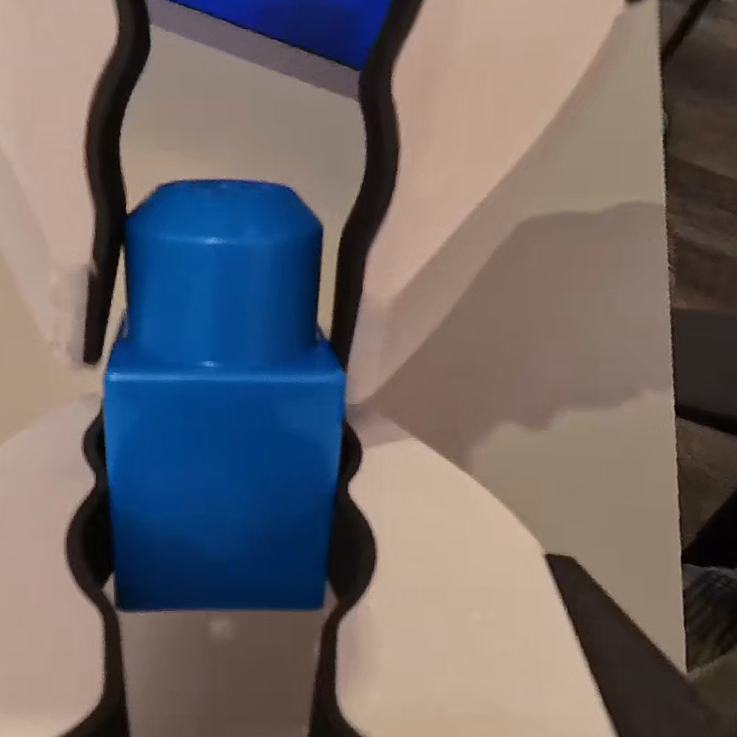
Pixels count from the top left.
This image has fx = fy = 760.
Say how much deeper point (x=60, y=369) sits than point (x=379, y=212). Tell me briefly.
18.5 cm more distance.
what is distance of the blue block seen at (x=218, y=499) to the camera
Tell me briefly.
10.0 cm.
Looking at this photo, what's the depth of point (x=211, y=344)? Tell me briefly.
Maybe 9.5 cm.
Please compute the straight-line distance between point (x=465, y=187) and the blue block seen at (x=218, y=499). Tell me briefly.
Straight line: 5.0 cm.
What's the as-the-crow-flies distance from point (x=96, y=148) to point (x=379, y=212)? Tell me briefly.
About 3.4 cm apart.
